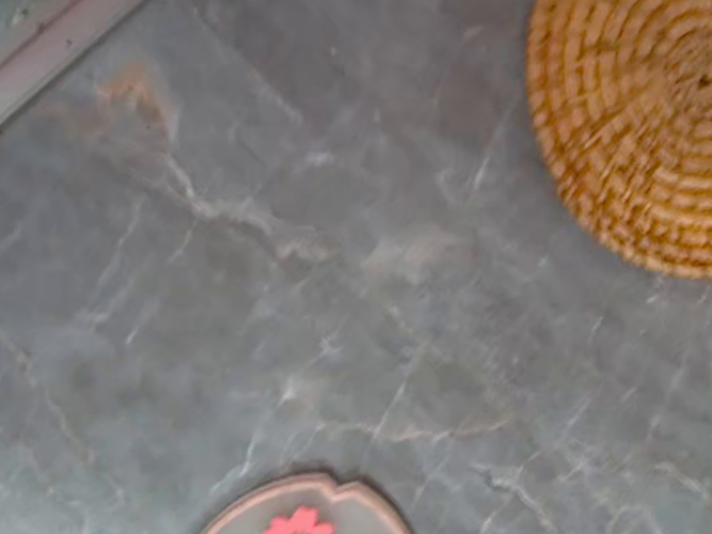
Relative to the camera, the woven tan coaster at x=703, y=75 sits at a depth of one hundred ninety-six millimetres.
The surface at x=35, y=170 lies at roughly two hundred twelve millimetres from the camera.
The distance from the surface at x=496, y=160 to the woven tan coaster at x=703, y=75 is sixty-five millimetres.
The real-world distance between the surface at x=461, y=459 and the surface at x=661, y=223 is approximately eighty-five millimetres.
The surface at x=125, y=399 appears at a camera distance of two hundred eight millimetres.
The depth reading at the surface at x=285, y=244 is two hundred six millimetres.
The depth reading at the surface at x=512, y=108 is two hundred four millimetres.
